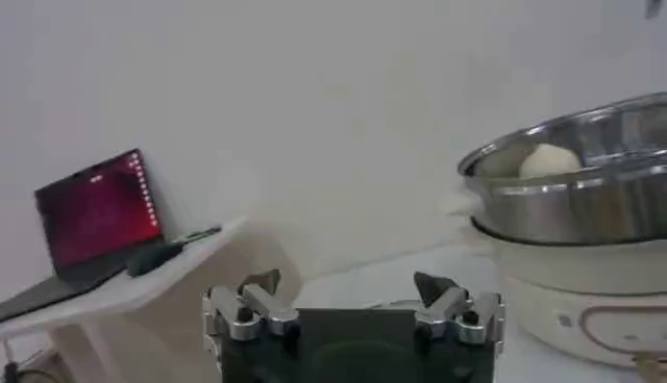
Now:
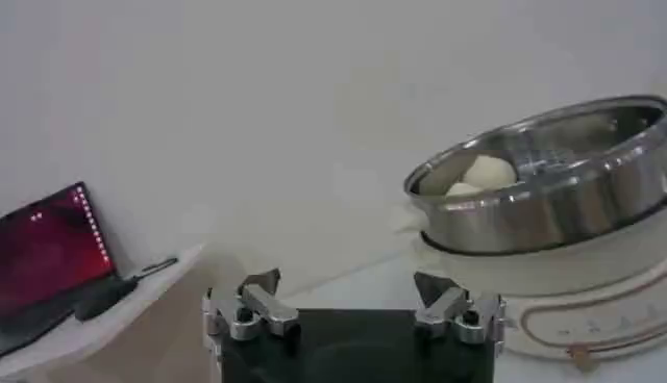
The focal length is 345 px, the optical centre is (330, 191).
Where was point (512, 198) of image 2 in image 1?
[581, 184]
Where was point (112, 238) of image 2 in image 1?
[161, 204]
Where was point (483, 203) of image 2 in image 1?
[545, 188]
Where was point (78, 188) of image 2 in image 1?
[133, 155]
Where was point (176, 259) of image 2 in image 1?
[220, 229]
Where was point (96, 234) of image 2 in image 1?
[147, 199]
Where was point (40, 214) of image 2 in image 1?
[99, 177]
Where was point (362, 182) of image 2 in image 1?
[408, 167]
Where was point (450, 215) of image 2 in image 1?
[508, 200]
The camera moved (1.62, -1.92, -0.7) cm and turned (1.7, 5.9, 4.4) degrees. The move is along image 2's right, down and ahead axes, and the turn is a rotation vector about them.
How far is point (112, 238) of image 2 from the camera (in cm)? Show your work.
Same point in image 1: (161, 204)
Lens distortion: small
Without the rotation = (161, 204) rotated by (-1.7, -5.9, -4.4) degrees = (116, 230)
Shift in y = 230 - 238 = -8 px, too small to triangulate
Depth by eye ≈ 85.0 cm
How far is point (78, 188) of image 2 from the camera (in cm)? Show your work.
Same point in image 1: (133, 155)
Lens distortion: small
Without the rotation = (133, 155) rotated by (-1.7, -5.9, -4.4) degrees = (81, 181)
Shift in y = 181 - 188 = -7 px, too small to triangulate
Depth by eye ≈ 82.0 cm
